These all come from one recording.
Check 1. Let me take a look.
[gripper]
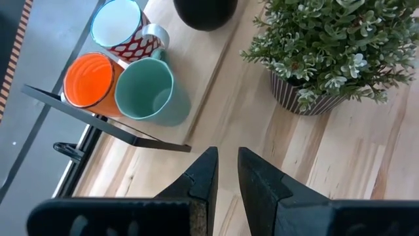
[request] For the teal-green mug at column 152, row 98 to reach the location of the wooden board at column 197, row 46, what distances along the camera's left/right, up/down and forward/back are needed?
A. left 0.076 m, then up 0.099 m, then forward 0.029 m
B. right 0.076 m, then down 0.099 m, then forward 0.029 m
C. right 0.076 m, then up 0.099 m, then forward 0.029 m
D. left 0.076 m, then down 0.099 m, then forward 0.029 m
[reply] C
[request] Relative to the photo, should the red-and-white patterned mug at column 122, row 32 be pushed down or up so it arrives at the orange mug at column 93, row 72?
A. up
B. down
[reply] B
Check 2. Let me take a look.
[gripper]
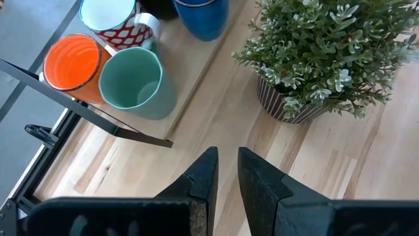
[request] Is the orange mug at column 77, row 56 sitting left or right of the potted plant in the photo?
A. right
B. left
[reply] B
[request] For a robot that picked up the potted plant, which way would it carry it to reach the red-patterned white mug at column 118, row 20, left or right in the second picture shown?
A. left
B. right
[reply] A
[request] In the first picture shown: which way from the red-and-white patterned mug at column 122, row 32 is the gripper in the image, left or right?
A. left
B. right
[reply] B
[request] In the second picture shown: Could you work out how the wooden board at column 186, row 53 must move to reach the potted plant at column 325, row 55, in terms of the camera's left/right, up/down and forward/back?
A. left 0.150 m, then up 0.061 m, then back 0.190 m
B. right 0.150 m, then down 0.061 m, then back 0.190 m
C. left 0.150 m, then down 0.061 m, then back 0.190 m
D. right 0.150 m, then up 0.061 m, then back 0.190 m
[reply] B
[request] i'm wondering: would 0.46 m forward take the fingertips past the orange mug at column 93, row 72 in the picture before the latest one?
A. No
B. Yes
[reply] B
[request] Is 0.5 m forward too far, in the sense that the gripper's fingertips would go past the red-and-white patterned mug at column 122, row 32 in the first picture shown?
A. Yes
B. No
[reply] A
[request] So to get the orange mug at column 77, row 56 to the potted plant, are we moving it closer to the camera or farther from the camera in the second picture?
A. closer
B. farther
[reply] A
